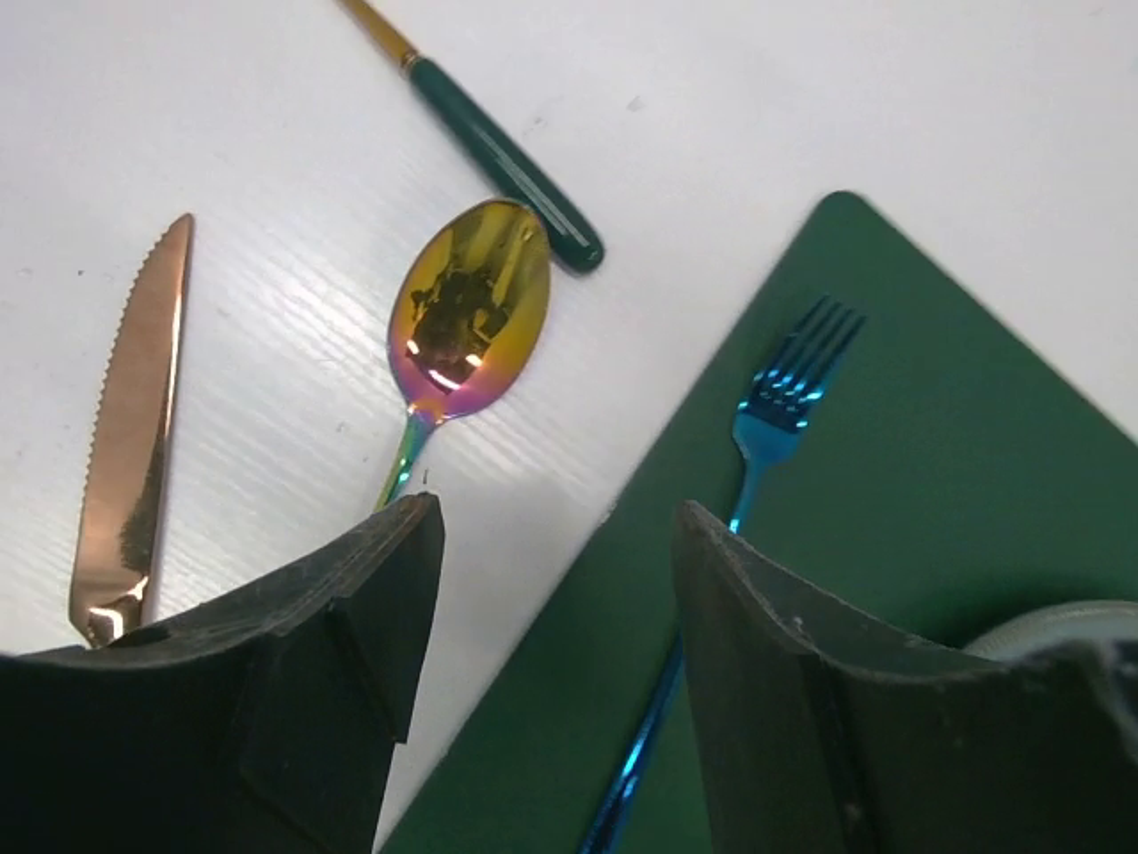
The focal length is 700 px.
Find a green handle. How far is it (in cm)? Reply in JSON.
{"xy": [495, 152], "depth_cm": 21.6}
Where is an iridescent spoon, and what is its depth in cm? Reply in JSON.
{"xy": [468, 315], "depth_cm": 19.8}
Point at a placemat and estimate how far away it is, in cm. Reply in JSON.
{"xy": [953, 493], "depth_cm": 25.5}
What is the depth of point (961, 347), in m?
0.26
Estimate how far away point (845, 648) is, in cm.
7.1
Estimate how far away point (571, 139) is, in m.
0.23
